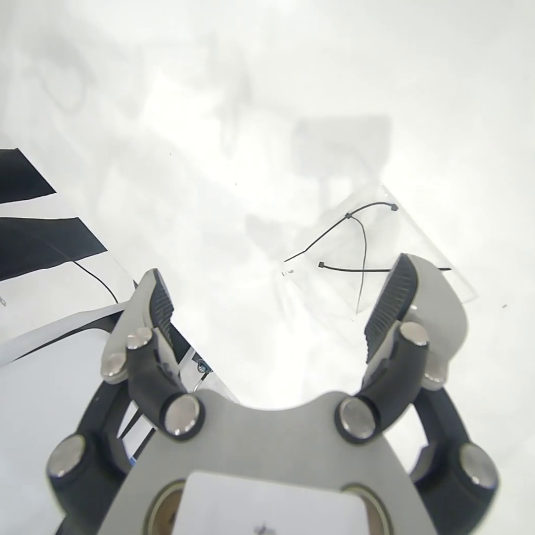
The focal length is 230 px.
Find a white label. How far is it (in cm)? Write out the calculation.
Pixel: (221, 508)
Endpoints: (179, 507), (365, 507)
Size in the image = 365 - 179 = 186 px
Actual size ~ 3.6 cm
Distance = focal length * actual size / size in the image = 230 * 3.6 / 186 = 4.5 cm
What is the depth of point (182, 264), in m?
0.278
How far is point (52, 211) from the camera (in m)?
1.306
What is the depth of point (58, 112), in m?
0.267
